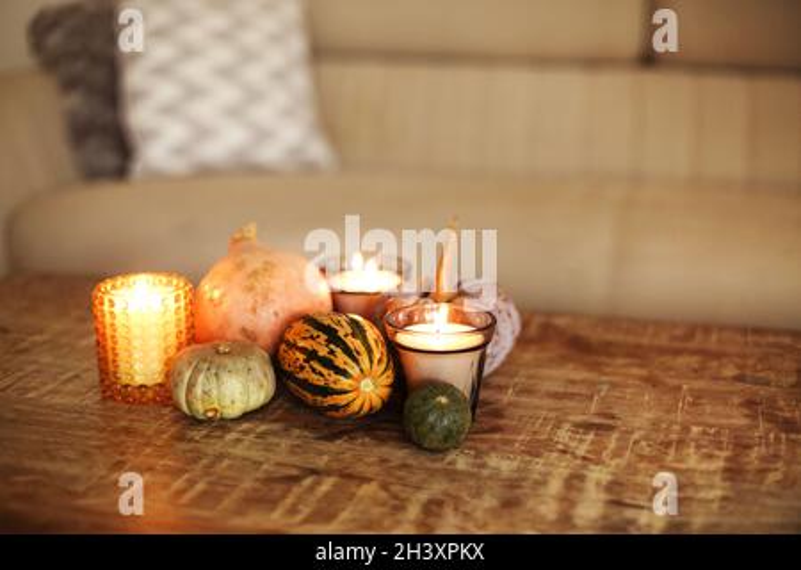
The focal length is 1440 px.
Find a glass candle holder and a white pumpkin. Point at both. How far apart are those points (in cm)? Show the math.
Glass candle holder: at (141, 333), depth: about 107.4 cm
White pumpkin: at (221, 380), depth: about 102.2 cm
Difference in the image plane: about 7.3 cm
Depth difference = 107.4 - 102.2 = 5.2 cm
Total distance = sqrt(difference in the image plane^2 + depth difference^2) = sqrt(7.3^2 + 5.2^2) = 9.0 cm
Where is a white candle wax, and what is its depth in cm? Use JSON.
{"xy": [440, 353], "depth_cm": 101.7}
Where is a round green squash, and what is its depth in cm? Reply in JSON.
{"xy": [337, 364], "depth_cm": 102.8}
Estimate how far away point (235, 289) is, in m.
1.097
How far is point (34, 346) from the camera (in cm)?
119.7
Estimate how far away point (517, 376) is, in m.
1.132
